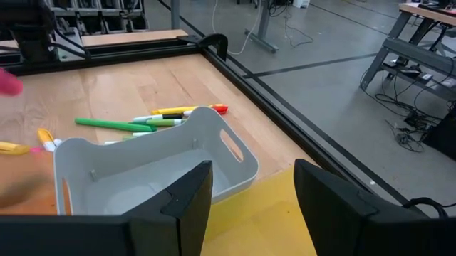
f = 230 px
In the end effector frame, the vertical misalignment between the approach axis and the yellow tray located at 257,227 is 15.9 cm down.
The axial distance from the jaws to the yellow tray located at 257,227 is 13.0 cm.
Compared with the jaws, the yellow tray located at 257,227 is off to the right.
